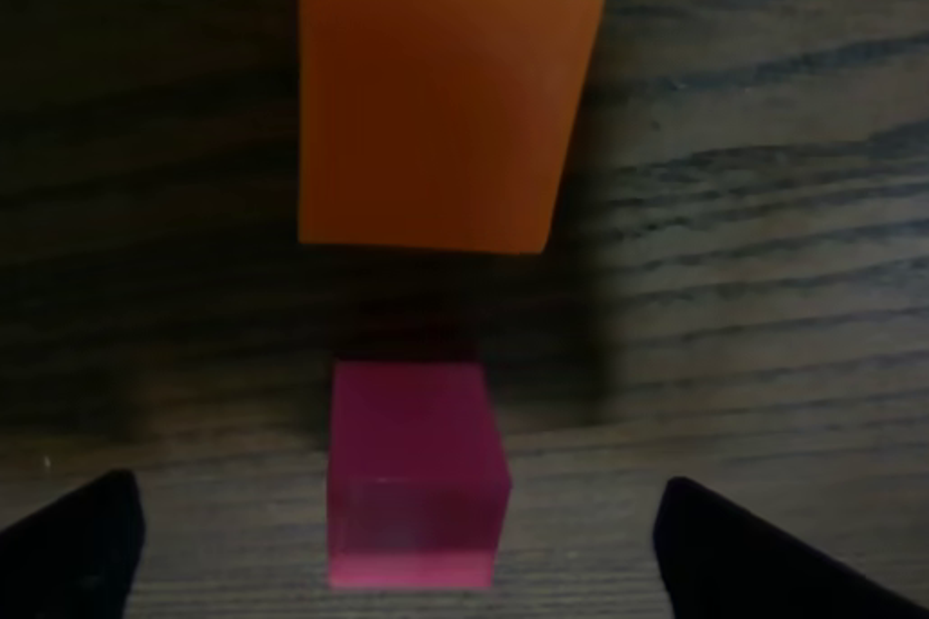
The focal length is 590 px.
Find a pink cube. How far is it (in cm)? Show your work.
Pixel: (417, 475)
Edge pixels: (327, 474), (507, 474)
Apparent span = 507 − 327 = 180 px
True span ≈ 2.5 cm
Distance = focal length × true span / apparent span = 590 × 2.5 / 180 = 8.2 cm
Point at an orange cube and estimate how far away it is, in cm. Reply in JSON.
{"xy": [446, 109], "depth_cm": 5.4}
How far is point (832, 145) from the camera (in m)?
0.084
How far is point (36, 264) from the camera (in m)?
0.089
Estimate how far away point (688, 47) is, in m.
0.076
